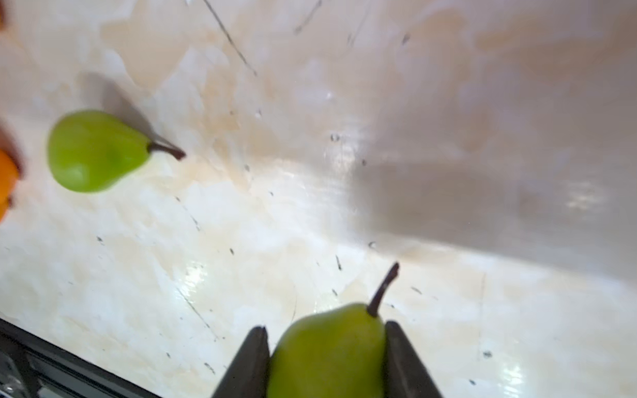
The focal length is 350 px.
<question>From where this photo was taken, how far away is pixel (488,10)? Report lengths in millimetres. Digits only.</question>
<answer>79</answer>
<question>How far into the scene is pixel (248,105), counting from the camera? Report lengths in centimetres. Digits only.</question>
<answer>11.9</answer>
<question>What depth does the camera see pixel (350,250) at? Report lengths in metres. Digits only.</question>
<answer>0.133</answer>
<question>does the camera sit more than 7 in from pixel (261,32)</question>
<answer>no</answer>
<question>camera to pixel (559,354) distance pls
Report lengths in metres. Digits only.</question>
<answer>0.120</answer>
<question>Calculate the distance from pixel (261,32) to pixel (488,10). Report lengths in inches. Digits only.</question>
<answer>2.6</answer>
